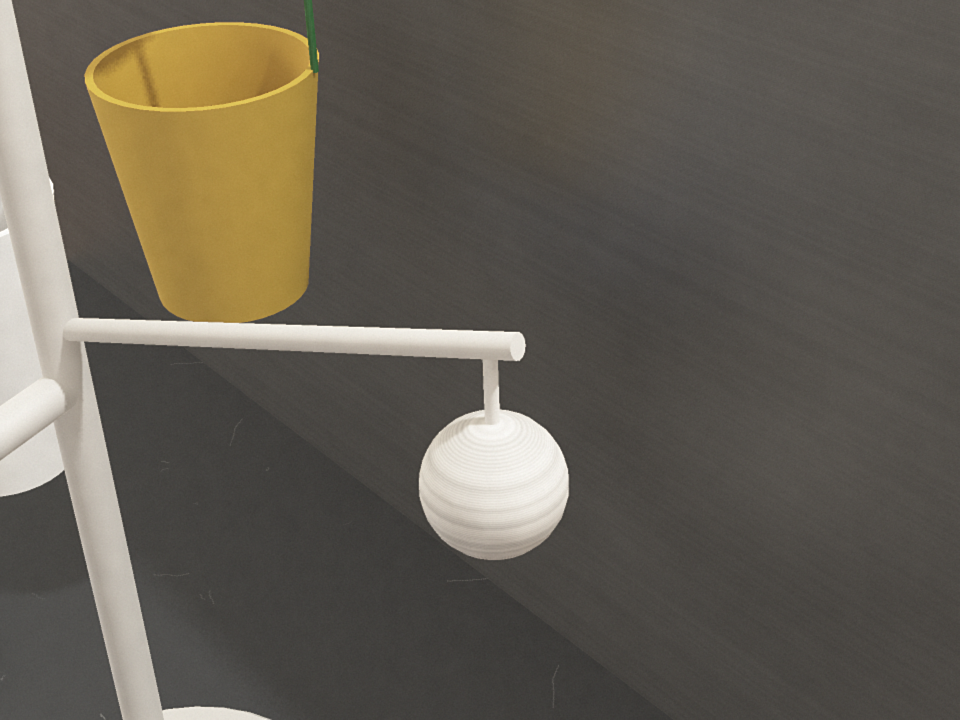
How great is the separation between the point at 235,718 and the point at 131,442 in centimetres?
24.0

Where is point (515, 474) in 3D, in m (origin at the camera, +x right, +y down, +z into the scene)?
(0.009, 0.029, 0.374)

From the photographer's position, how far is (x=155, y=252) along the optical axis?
566 mm

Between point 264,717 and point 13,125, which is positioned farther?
point 264,717

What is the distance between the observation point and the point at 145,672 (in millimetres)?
532

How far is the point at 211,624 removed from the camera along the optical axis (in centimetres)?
70.5

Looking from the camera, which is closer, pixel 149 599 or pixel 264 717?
pixel 264 717

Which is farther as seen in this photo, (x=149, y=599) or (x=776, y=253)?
(x=149, y=599)

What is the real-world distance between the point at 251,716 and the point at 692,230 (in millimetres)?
289

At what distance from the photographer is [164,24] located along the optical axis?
0.766 metres

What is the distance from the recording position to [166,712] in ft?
2.097

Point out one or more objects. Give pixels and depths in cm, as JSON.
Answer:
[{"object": "ball", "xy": [493, 485], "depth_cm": 37.3}]

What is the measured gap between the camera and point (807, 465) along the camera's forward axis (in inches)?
20.34

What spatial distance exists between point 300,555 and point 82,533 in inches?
10.10

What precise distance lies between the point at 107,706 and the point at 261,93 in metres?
0.283

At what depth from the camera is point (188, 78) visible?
23.26 inches

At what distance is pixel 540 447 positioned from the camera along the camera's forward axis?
0.380 meters

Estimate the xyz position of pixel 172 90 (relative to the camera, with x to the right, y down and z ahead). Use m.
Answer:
(-0.123, -0.108, 0.590)
